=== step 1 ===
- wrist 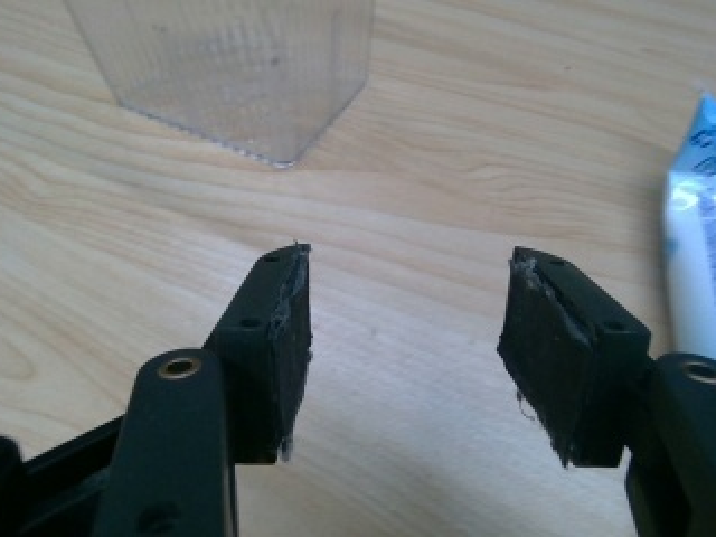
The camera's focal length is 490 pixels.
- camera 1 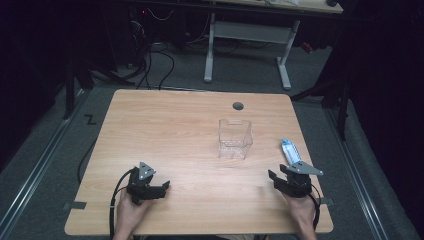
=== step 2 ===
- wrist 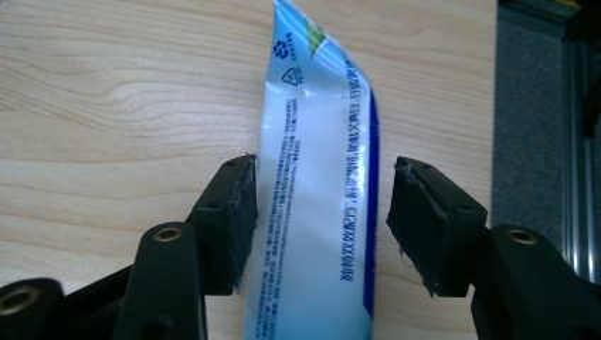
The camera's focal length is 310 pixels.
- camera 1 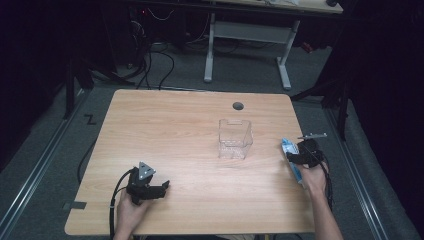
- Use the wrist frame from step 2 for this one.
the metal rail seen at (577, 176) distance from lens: 77 cm
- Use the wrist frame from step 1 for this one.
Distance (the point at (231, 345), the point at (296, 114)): 14 cm
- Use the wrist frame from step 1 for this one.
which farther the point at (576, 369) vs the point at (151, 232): the point at (151, 232)
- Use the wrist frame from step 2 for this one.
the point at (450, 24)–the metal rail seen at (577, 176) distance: 87 cm
